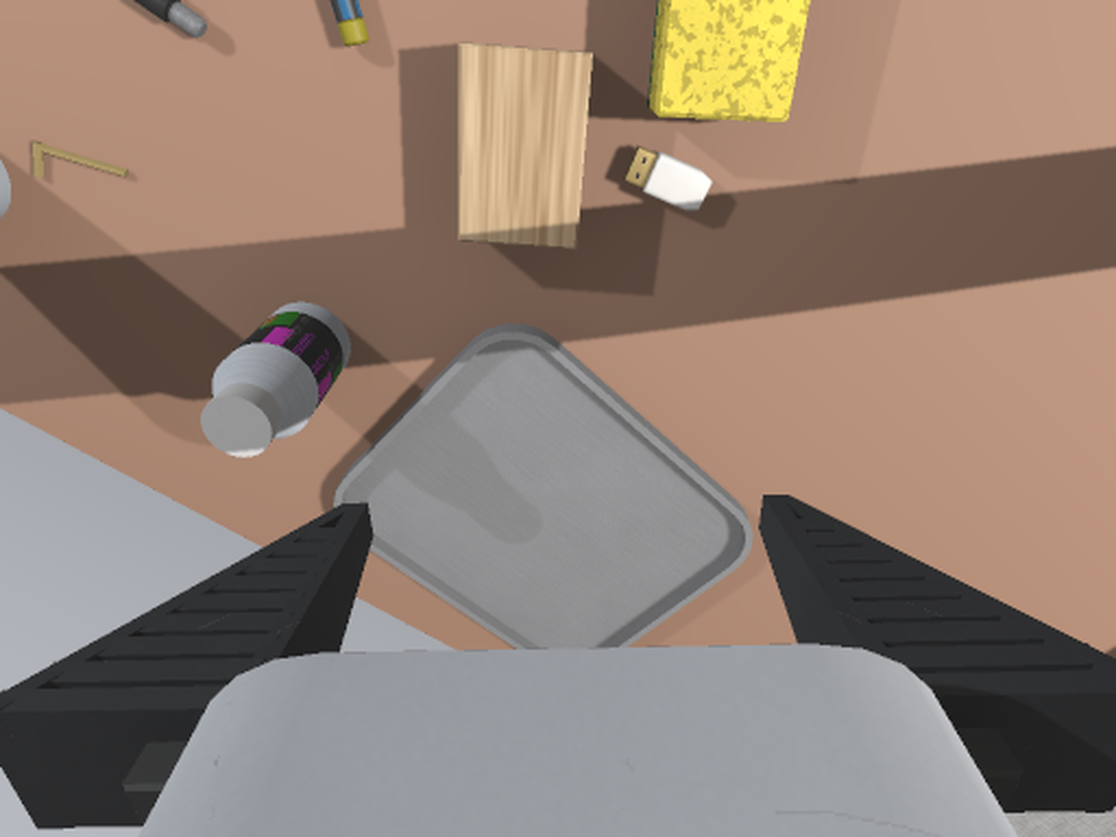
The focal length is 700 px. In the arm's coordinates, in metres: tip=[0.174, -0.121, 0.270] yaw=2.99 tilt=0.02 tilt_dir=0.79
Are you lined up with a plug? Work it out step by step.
Plug: at (668, 179)
Spot straight below the gripper: (566, 223)
Error right in the image ≈ 0.048 m
Error up in the image ≈ 0.015 m
Image right, in the arm's axes = (cos(yaw), sin(yaw)) = (cos(2.99), sin(2.99)) = (-0.989, 0.151)
Image up, in the arm's axes = (-sin(yaw), cos(yaw)) = (-0.151, -0.989)
Move = error right × image right + error up × image up = 0.048 × (-0.989, 0.151) + 0.015 × (-0.151, -0.989) = (-0.050, -0.008) m
Target = tip + move = (0.174, -0.121) + (-0.050, -0.008) = (0.124, -0.129) m
Distance to move = √((-0.050)² + (-0.008)²) = 0.051 m
Lined up (within 0.02 m)? 0.051 ≥ 0.02, so no
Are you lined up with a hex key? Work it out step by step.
Hex key: at (70, 158)
Spot straight below the gripper: (566, 223)
Error right in the image ≈ -0.237 m
Error up in the image ≈ 0.028 m
Image right, in the arm's axes = (cos(yaw), sin(yaw)) = (cos(2.99), sin(2.99)) = (-0.989, 0.151)
Image up, in the arm's axes = (-sin(yaw), cos(yaw)) = (-0.151, -0.989)
Move = error right × image right + error up × image up = -0.237 × (-0.989, 0.151) + 0.028 × (-0.151, -0.989) = (0.230, -0.063) m
Target = tip + move = (0.174, -0.121) + (0.230, -0.063) = (0.404, -0.184) m
Distance to move = √(0.230² + (-0.063)²) = 0.238 m
Lined up (within 0.02 m)? 0.238 ≥ 0.02, so no
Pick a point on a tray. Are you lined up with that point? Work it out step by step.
Tray: at (543, 500)
Spot straight below the gripper: (566, 223)
Error right in the image ≈ -0.016 m
Error up in the image ≈ -0.174 m
Image right, in the arm's axes = (cos(yaw), sin(yaw)) = (cos(2.99), sin(2.99)) = (-0.989, 0.151)
Image up, in the arm's axes = (-sin(yaw), cos(yaw)) = (-0.151, -0.989)
Move = error right × image right + error up × image up = -0.016 × (-0.989, 0.151) + (-0.174) × (-0.151, -0.989) = (0.042, 0.170) m
Target = tip + move = (0.174, -0.121) + (0.042, 0.170) = (0.216, 0.049) m
Distance to move = √(0.042² + 0.170²) = 0.175 m
Lined up (within 0.02 m)? 0.175 ≥ 0.02, so no
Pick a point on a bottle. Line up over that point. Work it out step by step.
Bottle: at (275, 380)
Spot straight below the gripper: (566, 223)
Error right in the image ≈ -0.130 m
Error up in the image ≈ -0.057 m
Image right, in the arm's axes = (cos(yaw), sin(yaw)) = (cos(2.99), sin(2.99)) = (-0.989, 0.151)
Image up, in the arm's axes = (-sin(yaw), cos(yaw)) = (-0.151, -0.989)
Move = error right × image right + error up × image up = -0.130 × (-0.989, 0.151) + (-0.057) × (-0.151, -0.989) = (0.137, 0.037) m
Target = tip + move = (0.174, -0.121) + (0.137, 0.037) = (0.311, -0.084) m
Distance to move = √(0.137² + 0.037²) = 0.142 m
Lined up already (within 0.02 m)? 0.142 ≥ 0.02, so no
